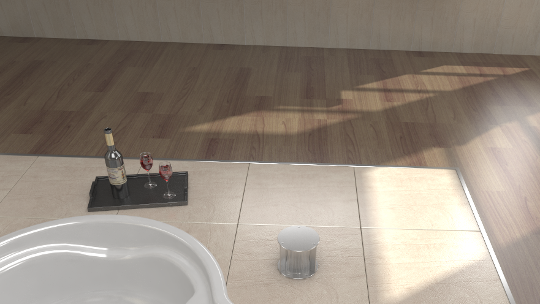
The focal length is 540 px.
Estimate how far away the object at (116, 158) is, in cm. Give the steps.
Endpoints: (107, 127), (122, 199)
Physical size ≈ 29.9 cm
Size in pixels = √((122 - 107)² + (199 - 127)²) = 74 px
Depth = focal length · physical size / size in pixels = 540 · 29.9 / 74 = 218.2 cm
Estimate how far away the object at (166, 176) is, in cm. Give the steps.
Endpoints: (164, 161), (169, 199)
Physical size ≈ 16.1 cm
Size in pixels = √((169 - 164)² + (199 - 161)²) = 38 px
Depth = focal length · physical size / size in pixels = 540 · 16.1 / 38 = 228.8 cm
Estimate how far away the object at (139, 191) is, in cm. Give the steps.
Endpoints: (89, 194), (188, 187)
Physical size ≈ 42.7 cm
Size in pixels = √((188 - 89)² + (194 - 187)²) = 99 px
Depth = focal length · physical size / size in pixels = 540 · 42.7 / 99 = 232.9 cm
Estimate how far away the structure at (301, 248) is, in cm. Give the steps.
Endpoints: (298, 225), (298, 278)
Physical size ≈ 19.2 cm
Size in pixels = 278 - 225 = 53 px
Depth = focal length · physical size / size in pixels = 540 · 19.2 / 53 = 195.6 cm
